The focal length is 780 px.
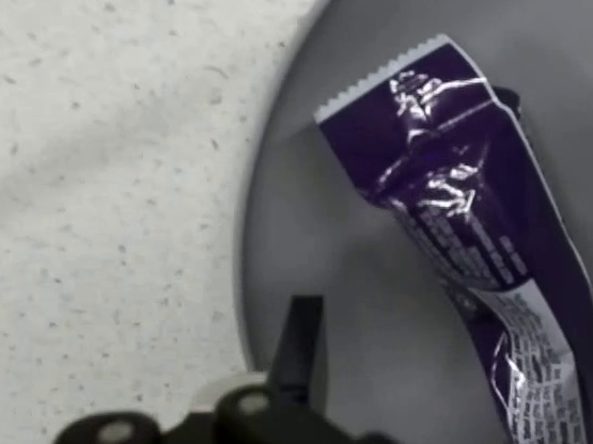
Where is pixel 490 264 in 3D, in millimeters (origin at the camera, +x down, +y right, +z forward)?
(10, 45, 177)

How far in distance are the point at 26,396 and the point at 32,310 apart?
0.108ft

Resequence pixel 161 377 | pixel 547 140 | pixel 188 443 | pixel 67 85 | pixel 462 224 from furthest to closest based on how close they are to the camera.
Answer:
1. pixel 161 377
2. pixel 67 85
3. pixel 547 140
4. pixel 462 224
5. pixel 188 443

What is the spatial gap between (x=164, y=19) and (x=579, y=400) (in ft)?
0.468

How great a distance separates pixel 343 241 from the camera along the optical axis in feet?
0.704

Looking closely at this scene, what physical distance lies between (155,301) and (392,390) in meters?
0.076

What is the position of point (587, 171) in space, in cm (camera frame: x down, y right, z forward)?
(-1.3, 7.6, 19.7)

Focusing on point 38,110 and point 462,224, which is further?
point 38,110

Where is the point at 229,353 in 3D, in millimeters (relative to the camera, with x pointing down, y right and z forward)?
(40, -20, 241)

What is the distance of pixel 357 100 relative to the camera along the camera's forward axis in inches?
6.93

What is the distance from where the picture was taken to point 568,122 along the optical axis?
0.193 meters

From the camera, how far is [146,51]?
0.209 m

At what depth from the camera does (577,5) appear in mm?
182

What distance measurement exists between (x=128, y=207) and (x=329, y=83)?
71 mm

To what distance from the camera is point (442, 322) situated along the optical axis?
22.2 cm

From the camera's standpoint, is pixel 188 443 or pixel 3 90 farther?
pixel 3 90

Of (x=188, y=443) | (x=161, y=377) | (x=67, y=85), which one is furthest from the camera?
(x=161, y=377)

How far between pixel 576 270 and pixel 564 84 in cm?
4.7

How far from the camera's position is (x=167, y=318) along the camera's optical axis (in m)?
0.240

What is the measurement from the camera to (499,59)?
0.624 feet

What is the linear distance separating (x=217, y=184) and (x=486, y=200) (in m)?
0.079

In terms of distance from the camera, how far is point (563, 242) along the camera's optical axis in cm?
18.4

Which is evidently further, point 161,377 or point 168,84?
point 161,377
